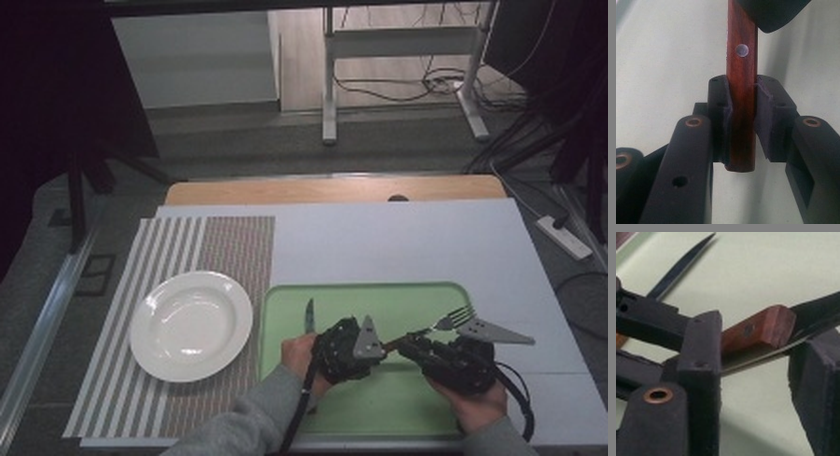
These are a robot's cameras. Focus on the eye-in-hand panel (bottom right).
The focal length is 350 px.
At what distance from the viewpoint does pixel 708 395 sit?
7.5cm

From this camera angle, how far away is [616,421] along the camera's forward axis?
0.645 feet

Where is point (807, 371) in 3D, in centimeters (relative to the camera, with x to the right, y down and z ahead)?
(1.9, 0.6, 8.4)

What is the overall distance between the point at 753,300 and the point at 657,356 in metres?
0.069

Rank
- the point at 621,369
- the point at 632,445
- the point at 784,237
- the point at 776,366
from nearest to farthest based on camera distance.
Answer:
the point at 632,445 → the point at 621,369 → the point at 776,366 → the point at 784,237

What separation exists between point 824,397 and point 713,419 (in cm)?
2.4

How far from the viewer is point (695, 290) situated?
24.5 cm

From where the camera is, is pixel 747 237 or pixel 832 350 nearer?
pixel 832 350

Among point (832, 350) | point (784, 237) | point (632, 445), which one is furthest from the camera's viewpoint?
point (784, 237)

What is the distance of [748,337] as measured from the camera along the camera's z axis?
0.088 meters

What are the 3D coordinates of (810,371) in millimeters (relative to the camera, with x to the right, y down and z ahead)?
(19, 6, 82)

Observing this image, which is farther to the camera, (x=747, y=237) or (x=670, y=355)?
(x=747, y=237)

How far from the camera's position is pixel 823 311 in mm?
69

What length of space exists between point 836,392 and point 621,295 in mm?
99

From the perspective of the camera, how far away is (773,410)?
0.531ft

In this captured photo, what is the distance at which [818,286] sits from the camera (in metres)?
0.199

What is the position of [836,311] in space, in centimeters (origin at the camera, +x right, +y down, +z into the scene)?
(2.0, -0.6, 6.6)

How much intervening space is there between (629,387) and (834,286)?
0.407 ft

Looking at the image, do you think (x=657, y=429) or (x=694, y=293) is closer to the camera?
(x=657, y=429)

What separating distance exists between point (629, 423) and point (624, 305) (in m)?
0.088

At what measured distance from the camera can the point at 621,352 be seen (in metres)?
0.130

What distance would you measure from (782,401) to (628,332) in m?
0.075

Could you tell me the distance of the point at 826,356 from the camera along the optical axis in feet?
0.247
